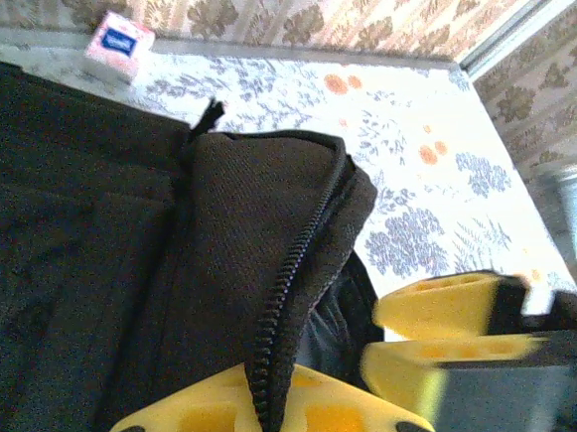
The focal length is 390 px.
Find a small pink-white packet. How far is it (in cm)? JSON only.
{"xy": [116, 50], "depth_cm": 41.0}
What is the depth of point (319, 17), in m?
0.551
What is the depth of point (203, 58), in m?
0.490
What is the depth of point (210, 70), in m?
0.487
